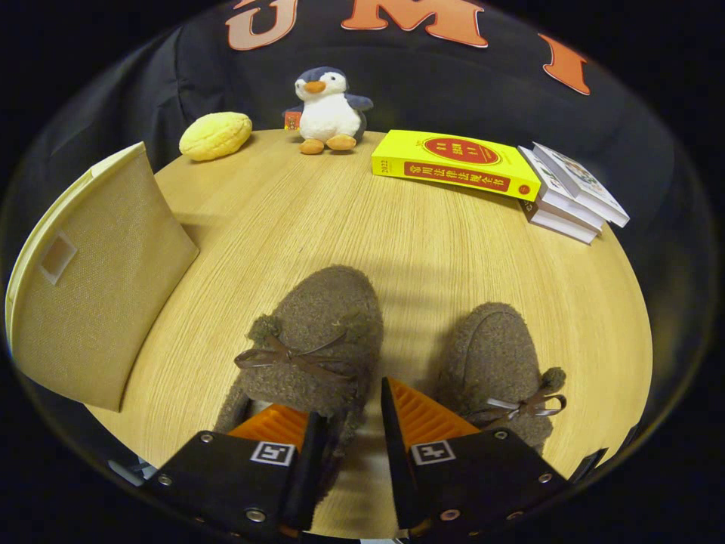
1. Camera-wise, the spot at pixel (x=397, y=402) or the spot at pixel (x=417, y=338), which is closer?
the spot at pixel (x=397, y=402)
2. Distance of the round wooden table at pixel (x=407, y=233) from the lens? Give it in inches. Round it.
11 inches
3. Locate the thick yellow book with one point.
(x=456, y=162)
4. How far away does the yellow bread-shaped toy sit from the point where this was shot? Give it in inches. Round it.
15 inches
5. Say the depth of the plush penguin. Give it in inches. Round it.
14 inches
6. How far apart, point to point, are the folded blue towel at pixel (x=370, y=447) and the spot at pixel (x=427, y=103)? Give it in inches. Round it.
No folded blue towel in view, so I can't say.
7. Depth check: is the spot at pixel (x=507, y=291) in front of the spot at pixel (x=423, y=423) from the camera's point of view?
no
